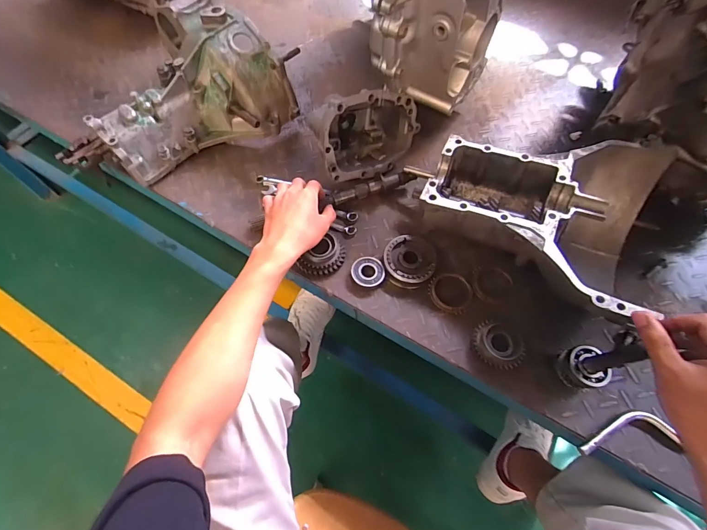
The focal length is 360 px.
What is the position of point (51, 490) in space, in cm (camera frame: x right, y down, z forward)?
(-84.4, 62.9, 97.0)

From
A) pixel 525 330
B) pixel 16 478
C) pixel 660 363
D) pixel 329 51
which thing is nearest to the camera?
pixel 660 363

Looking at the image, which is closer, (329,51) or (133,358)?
(329,51)

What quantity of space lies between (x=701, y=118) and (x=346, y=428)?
38.51 inches

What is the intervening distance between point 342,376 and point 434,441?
12.42 inches

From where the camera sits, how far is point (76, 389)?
41.47 inches

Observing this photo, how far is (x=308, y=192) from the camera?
49.9cm

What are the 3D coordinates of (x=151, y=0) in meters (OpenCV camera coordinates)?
(-0.396, -0.518, 0.705)

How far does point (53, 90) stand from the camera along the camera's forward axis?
66.3 centimetres

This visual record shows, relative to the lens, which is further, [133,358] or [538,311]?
[133,358]

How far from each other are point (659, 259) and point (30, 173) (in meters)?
1.652

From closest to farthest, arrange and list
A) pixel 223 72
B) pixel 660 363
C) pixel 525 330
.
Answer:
pixel 660 363, pixel 525 330, pixel 223 72

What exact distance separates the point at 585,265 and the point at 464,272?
176mm

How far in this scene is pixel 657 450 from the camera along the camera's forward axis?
45.0 centimetres

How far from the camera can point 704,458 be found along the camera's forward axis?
317 mm

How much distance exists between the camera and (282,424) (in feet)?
1.489

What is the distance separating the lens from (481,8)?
0.522 metres

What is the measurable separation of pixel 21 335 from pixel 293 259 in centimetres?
116.8

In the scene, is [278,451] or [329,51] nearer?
[278,451]

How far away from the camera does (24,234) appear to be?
3.986ft

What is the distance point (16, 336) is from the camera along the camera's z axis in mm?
1084

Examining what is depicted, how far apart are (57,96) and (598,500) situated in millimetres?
1102

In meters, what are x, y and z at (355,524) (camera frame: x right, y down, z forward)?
(0.003, 0.445, 0.612)
